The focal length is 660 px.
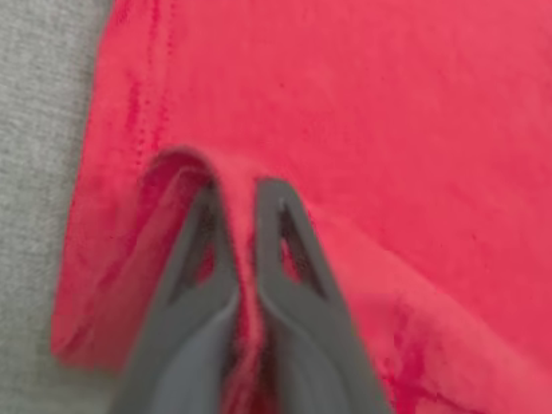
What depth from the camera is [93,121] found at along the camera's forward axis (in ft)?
0.451

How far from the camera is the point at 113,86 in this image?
143 millimetres

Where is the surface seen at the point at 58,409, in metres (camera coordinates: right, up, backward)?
(-0.039, -0.036, -0.118)

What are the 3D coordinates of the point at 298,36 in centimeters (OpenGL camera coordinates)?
(0.6, 4.7, -18.2)

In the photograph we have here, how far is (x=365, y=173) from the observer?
175 millimetres

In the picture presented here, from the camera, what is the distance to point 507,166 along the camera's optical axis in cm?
20.6

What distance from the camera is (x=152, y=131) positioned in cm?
14.2

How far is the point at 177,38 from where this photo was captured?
0.524 feet

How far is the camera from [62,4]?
146mm

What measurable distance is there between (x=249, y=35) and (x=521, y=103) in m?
0.103

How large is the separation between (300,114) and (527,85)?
100mm

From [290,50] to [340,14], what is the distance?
2.7cm

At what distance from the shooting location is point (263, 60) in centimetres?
17.2

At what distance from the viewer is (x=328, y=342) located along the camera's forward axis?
0.249ft

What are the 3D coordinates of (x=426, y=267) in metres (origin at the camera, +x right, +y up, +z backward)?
(0.039, -0.016, -0.174)
